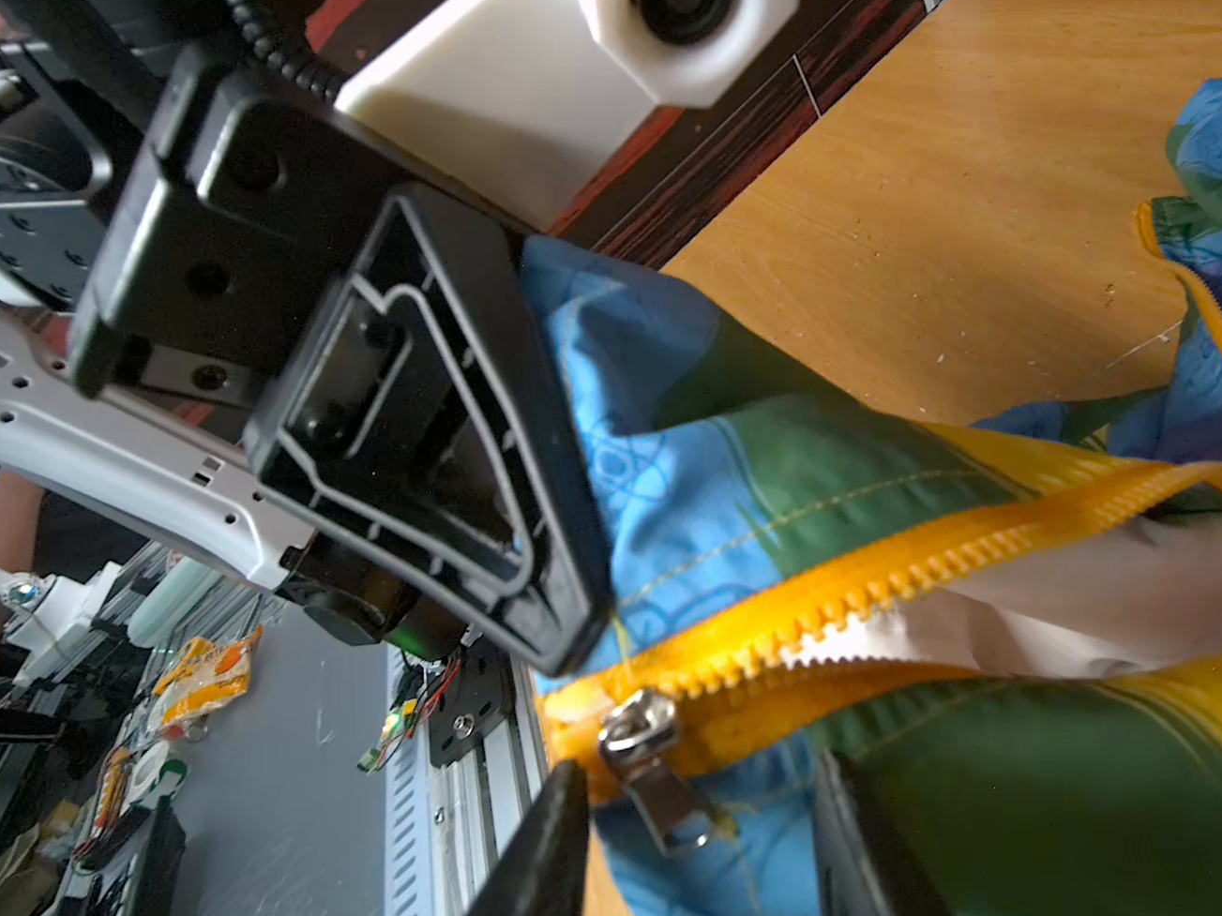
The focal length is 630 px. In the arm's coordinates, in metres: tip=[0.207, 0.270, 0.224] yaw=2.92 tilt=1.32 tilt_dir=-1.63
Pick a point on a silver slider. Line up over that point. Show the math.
Silver slider: at (636, 729)
Spot straight below the gripper: (681, 788)
Offset right in the picture ≈ 0.003 m
Offset up in the picture ≈ 0.002 m
Picture right, in the arm's axes = (cos(yaw), sin(yaw)) = (cos(2.92), sin(2.92)) = (-0.976, 0.220)
Picture up, in the arm's axes = (-sin(yaw), cos(yaw)) = (-0.220, -0.976)
Move = offset right · picture right + offset up · picture up = 0.003 · (-0.976, 0.220) + 0.002 · (-0.220, -0.976) = (-0.003, -0.001) m
New position = tip + move = (0.207, 0.270) + (-0.003, -0.001) = (0.204, 0.269) m
Distance to move = √((-0.003)² + (-0.001)²) = 0.003 m
Lined up before the move (within 0.02 m)? 0.003 < 0.02, so yes
